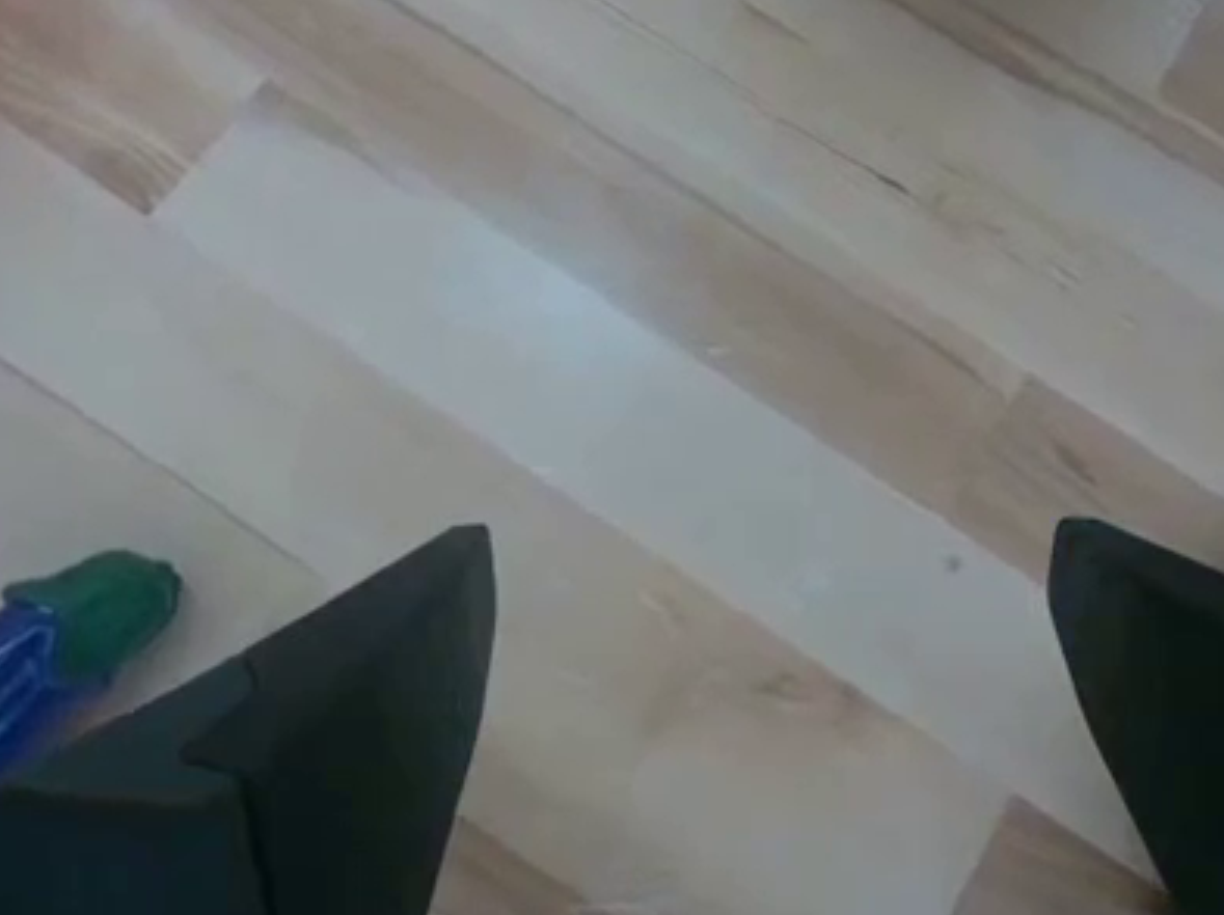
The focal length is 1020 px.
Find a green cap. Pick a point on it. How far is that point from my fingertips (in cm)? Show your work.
Where the fingertips would meet: pixel (776, 560), depth ≈ 10.9 cm
Green cap: pixel (110, 595), depth ≈ 19.7 cm
Ahead = object depth - fingertip depth = 19.7 - 10.9 = 8.8 cm
Right of the fingertips ≈ -12.2 cm
Down from the fingertips ≈ 2.2 cm
Straight-line distance = √(ahead² + right² + down²) = √(8.8² + (-12.2)² + 2.2²) = 15.2 cm
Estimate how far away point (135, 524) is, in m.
0.218
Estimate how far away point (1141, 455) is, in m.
0.247
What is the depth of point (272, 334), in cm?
23.1
